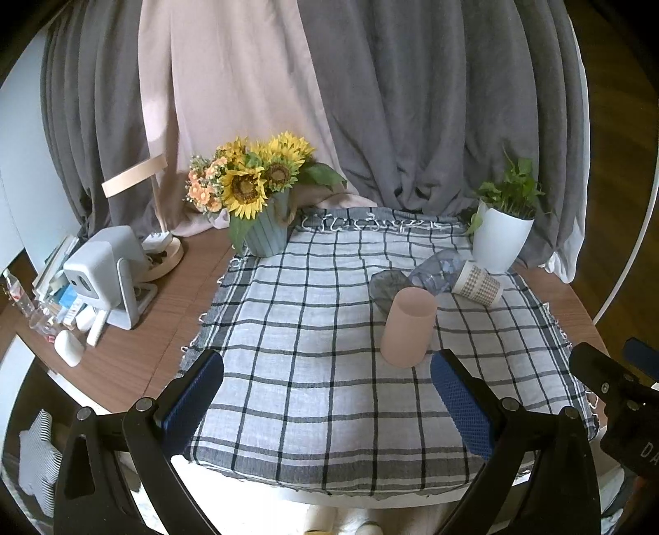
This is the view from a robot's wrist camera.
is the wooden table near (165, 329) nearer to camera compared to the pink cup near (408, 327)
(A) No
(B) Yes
A
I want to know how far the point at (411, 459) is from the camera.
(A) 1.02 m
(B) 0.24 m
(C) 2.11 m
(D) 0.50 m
B
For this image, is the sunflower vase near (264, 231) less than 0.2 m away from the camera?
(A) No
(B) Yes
A
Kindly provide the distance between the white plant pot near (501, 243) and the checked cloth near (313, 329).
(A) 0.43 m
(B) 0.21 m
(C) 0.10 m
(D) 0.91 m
A
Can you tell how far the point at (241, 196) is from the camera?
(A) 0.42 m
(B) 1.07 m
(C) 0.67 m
A
